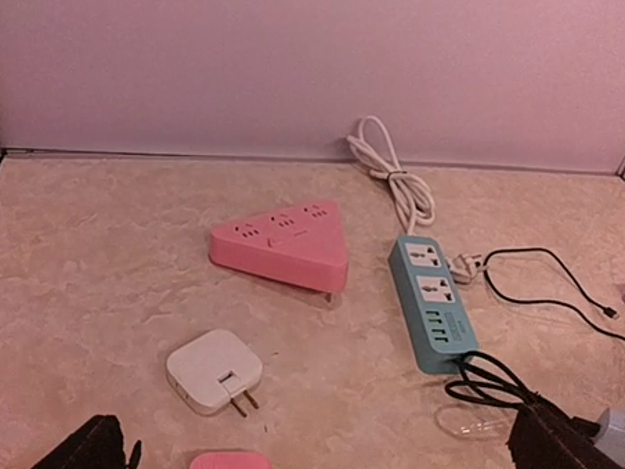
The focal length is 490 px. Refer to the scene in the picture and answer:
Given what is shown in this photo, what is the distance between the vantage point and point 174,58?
54.8 centimetres

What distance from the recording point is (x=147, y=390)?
347 millimetres

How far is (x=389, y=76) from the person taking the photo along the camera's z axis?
2.113 ft

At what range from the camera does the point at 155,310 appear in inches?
16.14

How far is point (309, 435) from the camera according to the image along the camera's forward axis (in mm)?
348

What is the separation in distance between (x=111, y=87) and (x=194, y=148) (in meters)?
0.141

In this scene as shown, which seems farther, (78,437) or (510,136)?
(510,136)

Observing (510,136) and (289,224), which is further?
(510,136)

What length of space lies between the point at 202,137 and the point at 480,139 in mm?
445

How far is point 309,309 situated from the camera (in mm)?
450

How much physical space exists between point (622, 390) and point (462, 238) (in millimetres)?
270

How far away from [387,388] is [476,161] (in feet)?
1.696

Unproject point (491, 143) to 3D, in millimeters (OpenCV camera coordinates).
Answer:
(302, -150, 775)

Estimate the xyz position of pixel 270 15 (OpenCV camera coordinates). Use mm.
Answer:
(-51, -261, 544)

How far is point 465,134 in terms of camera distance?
74.6cm

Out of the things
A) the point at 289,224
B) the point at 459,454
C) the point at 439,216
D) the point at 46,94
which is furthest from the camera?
the point at 439,216

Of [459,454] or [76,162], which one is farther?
[76,162]

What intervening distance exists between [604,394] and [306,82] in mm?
516

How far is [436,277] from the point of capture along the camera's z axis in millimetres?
474

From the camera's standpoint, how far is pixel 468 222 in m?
0.626

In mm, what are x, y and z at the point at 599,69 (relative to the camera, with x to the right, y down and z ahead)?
(517, -287, 738)

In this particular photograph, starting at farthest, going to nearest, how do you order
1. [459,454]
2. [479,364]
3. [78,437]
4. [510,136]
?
[510,136] → [479,364] → [459,454] → [78,437]

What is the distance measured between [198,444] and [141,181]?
33.1cm
